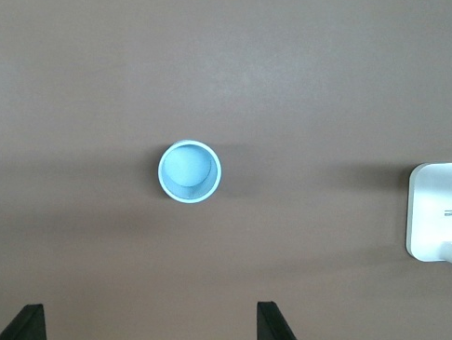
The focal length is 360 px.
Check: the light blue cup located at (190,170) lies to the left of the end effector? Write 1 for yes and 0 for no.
0
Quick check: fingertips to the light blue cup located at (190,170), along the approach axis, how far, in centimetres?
44.7 centimetres.
